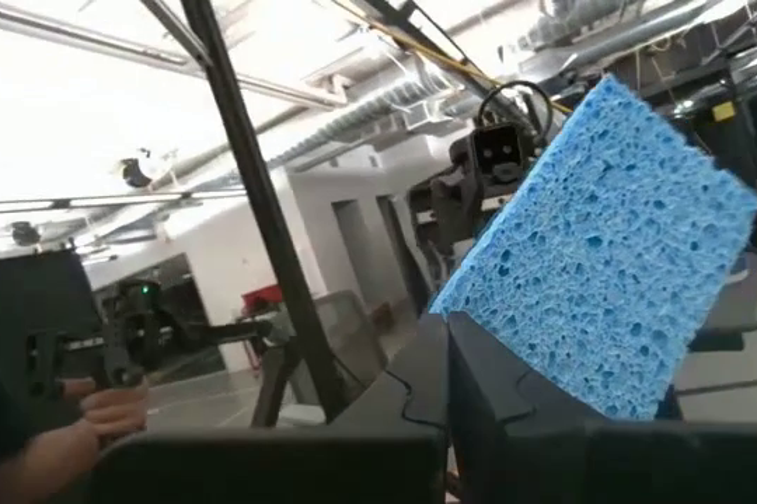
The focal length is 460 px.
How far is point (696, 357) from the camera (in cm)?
275.4
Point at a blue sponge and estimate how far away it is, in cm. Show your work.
Pixel: (588, 279)
Opposite edges: (518, 192), (709, 305)
Span in pixels = √((709 - 518)² + (305 - 192)²) = 222 px
Actual span ≈ 6.0 cm
Depth = focal length · actual span / span in pixels = 460 · 6.0 / 222 = 12.4 cm
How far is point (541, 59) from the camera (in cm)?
489.4
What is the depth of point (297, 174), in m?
5.917
